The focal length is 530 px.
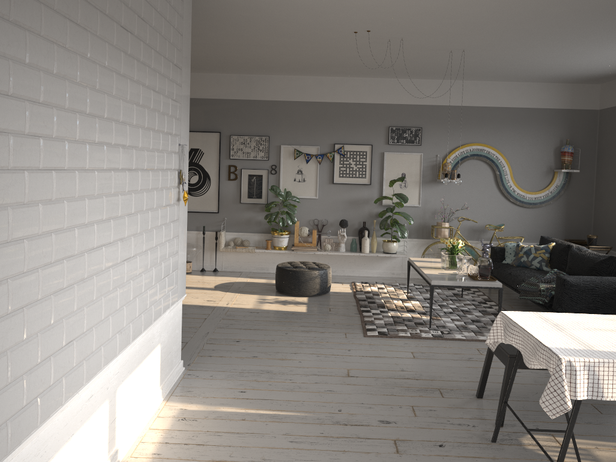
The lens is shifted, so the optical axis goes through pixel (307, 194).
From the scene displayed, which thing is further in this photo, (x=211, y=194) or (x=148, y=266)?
(x=211, y=194)

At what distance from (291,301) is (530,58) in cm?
407

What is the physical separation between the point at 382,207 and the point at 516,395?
441 centimetres

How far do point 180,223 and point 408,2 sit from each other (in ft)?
8.44

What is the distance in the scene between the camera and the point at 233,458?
114 inches

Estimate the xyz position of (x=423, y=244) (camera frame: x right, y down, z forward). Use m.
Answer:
(1.75, 0.76, 8.08)

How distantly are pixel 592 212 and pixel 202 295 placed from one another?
19.2 feet

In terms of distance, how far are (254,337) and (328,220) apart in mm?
3361

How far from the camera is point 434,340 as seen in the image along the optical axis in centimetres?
509

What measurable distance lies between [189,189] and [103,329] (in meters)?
5.68

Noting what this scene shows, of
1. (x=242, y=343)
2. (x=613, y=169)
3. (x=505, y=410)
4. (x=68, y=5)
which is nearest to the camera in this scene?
(x=68, y=5)

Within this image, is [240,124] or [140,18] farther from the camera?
[240,124]

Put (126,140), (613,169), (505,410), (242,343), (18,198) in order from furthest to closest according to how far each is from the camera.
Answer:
1. (613,169)
2. (242,343)
3. (505,410)
4. (126,140)
5. (18,198)

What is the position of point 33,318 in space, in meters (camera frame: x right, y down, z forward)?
(-0.99, 0.45, 1.92)

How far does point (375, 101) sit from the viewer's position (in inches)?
315

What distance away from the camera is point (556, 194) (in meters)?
7.97

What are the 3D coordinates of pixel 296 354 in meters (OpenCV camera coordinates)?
(-0.10, 1.37, 4.58)

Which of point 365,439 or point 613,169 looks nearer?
point 365,439

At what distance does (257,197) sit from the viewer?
810 cm

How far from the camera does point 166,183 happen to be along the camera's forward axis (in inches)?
138

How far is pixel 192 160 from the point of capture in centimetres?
810

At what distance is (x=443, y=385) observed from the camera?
401cm

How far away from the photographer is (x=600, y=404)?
3.76m
